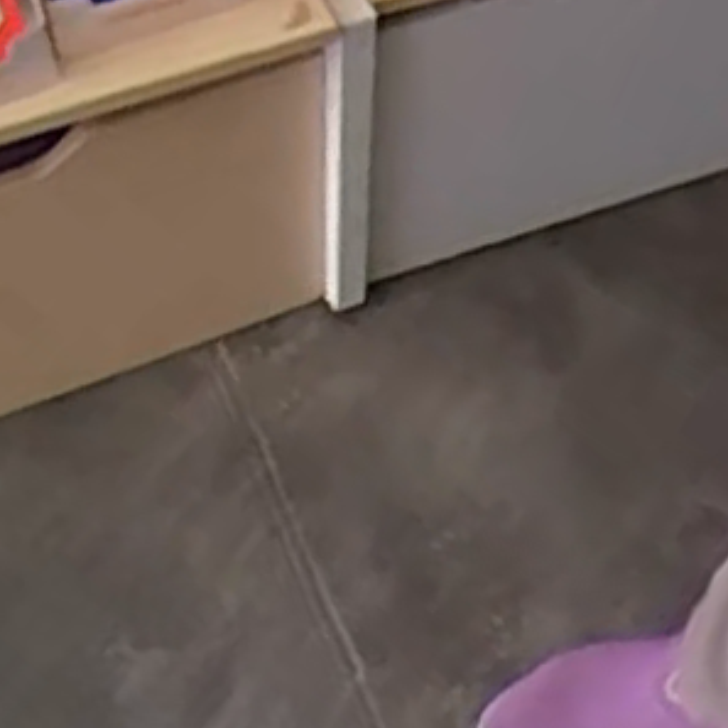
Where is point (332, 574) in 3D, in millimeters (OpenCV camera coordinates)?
(-23, 149, 1044)

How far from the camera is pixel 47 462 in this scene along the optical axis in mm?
1065

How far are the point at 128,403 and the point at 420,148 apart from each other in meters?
0.288

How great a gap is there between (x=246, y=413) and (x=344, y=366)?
8.5 centimetres

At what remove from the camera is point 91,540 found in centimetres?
104.0

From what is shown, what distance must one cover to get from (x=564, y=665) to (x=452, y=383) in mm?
237

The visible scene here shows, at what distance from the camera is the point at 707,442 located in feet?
3.694

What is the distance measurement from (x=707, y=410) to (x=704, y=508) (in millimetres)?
84

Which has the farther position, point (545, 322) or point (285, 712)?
point (545, 322)

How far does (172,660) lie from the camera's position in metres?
1.011

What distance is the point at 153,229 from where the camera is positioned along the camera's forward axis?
3.328ft

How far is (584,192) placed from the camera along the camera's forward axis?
1.194 m

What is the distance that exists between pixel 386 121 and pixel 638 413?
0.301 metres

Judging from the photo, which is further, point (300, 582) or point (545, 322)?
point (545, 322)

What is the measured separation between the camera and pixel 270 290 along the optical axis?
1120mm

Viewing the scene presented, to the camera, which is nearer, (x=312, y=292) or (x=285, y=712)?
(x=285, y=712)

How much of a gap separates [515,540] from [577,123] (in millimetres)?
329

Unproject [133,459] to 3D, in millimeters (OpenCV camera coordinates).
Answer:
(-170, 71, 1074)

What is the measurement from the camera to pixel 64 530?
1040mm

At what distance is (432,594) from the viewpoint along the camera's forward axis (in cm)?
105.0

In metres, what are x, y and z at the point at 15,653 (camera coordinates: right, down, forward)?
(-0.241, 0.200, 1.004)
